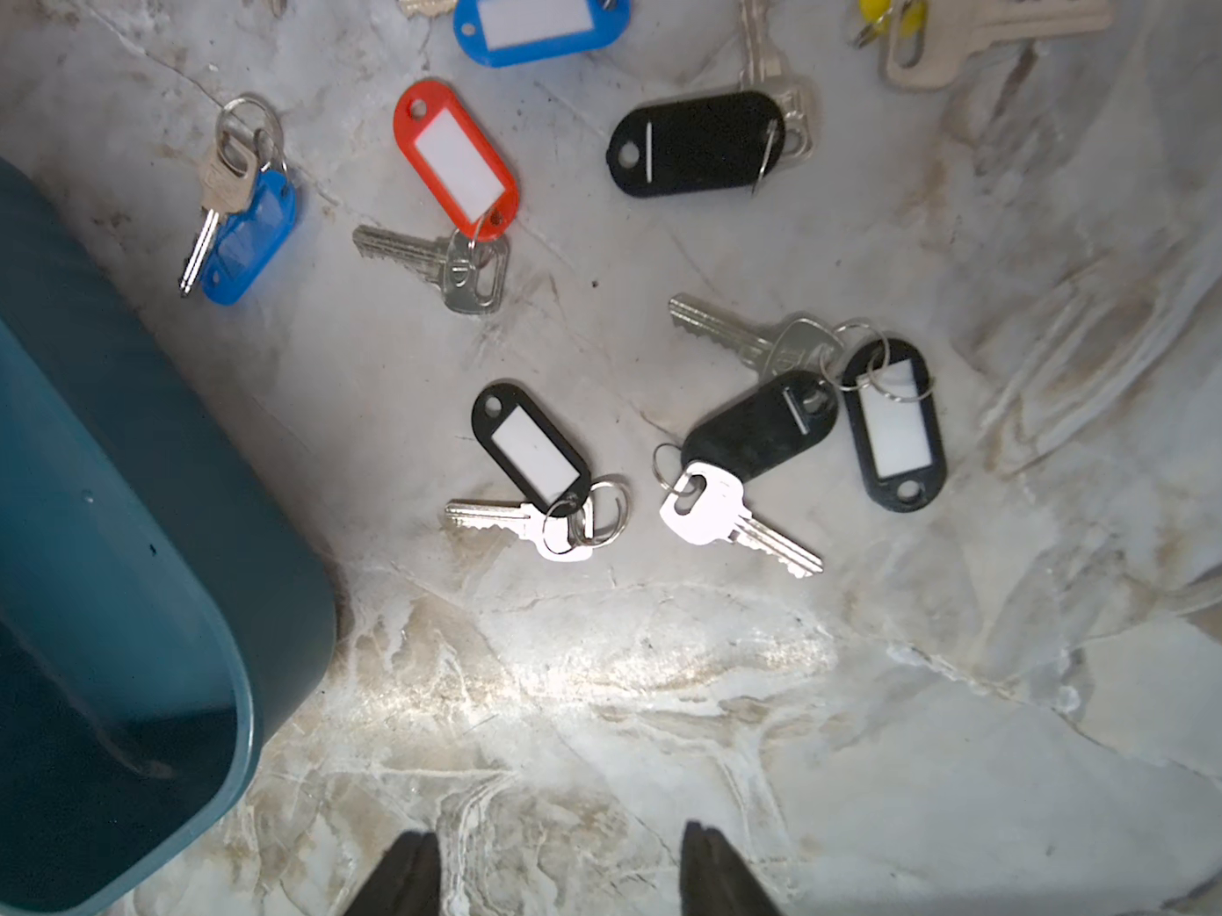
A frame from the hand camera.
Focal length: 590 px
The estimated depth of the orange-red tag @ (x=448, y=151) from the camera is 179 mm.
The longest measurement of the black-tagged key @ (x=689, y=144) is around 49 mm.
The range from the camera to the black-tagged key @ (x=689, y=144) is 165 mm.
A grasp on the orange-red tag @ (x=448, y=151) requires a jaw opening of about 22 mm.
